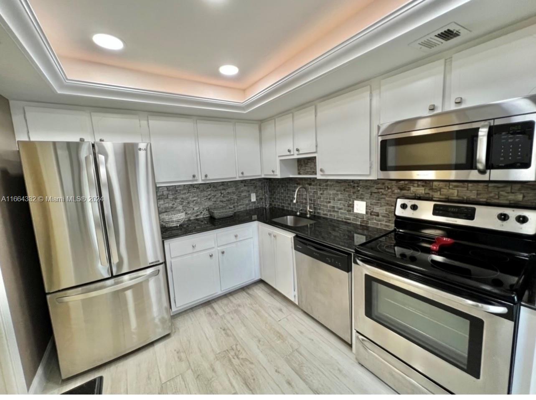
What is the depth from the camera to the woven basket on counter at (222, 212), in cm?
295.5
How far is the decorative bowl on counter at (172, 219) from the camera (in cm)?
268.6
